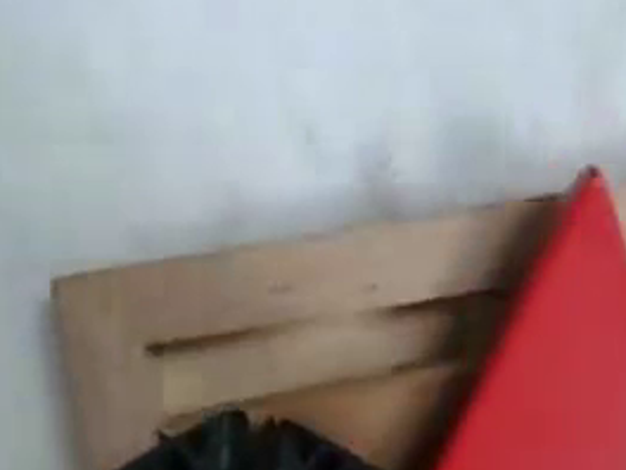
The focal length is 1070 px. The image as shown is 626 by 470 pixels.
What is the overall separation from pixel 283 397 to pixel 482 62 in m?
0.05

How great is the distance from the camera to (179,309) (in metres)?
0.13

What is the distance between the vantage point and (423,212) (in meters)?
0.13

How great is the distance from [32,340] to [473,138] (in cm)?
6.1

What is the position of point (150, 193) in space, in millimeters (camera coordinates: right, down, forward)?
(-20, -5, 134)

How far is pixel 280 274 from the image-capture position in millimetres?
128

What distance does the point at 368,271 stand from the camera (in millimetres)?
127

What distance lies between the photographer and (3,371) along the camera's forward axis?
13.6 centimetres

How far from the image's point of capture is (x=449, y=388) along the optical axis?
0.422 ft

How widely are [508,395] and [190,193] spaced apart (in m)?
0.05

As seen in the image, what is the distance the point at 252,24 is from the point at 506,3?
31 mm

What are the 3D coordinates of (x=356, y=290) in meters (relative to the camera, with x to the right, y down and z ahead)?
(0.005, 0.007, 0.127)

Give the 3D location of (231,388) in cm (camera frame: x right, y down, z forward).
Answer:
(-1.0, 1.9, 13.2)

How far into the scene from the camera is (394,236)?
12.7 centimetres

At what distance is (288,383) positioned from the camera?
0.13 m

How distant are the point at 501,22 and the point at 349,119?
0.070ft

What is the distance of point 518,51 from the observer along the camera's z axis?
130 millimetres
